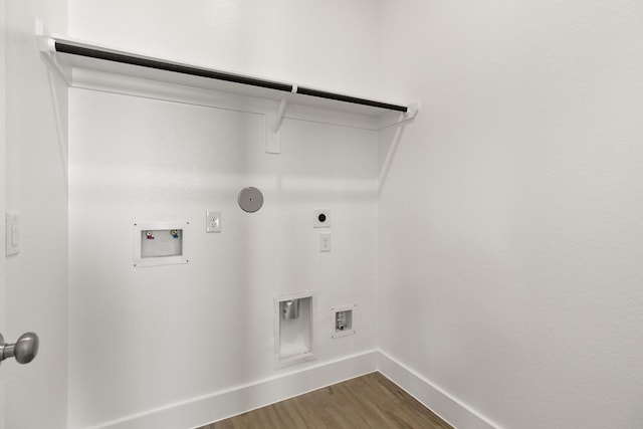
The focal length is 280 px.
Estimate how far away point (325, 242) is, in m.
1.881
